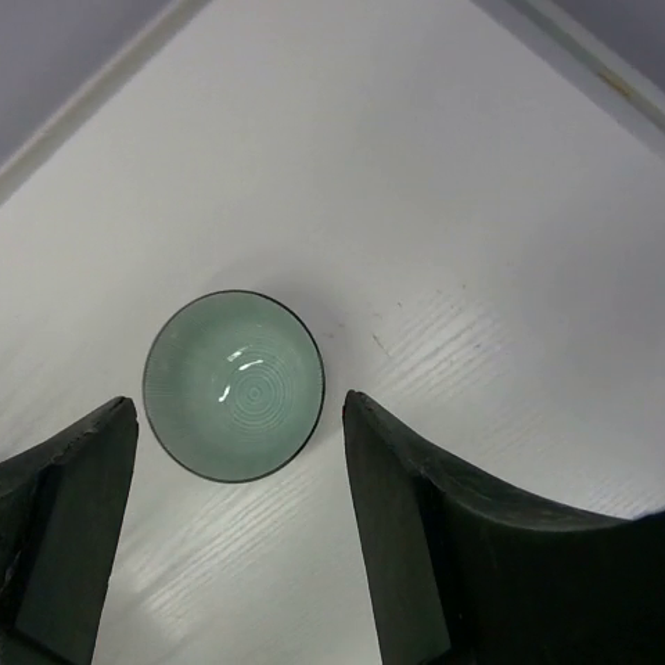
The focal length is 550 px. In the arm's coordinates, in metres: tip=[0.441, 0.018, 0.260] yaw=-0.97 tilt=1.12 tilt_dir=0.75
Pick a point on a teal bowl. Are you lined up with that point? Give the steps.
Teal bowl: pixel (233, 380)
Spot straight below the gripper: (357, 437)
Gap right in the picture ≈ -0.077 m
Gap up in the picture ≈ 0.040 m
Picture right, in the arm's axes = (cos(yaw), sin(yaw)) = (cos(-0.97), sin(-0.97)) = (0.565, -0.825)
Picture up, in the arm's axes = (-sin(yaw), cos(yaw)) = (0.825, 0.565)
Move = gap right · picture right + gap up · picture up = -0.077 · (0.565, -0.825) + 0.040 · (0.825, 0.565) = (-0.011, 0.086) m
Target = tip + move = (0.441, 0.018) + (-0.011, 0.086) = (0.430, 0.104) m
Length of the move = √((-0.011)² + 0.086²) = 0.087 m
Lined up (within 0.02 m)? 0.087 ≥ 0.02, so no
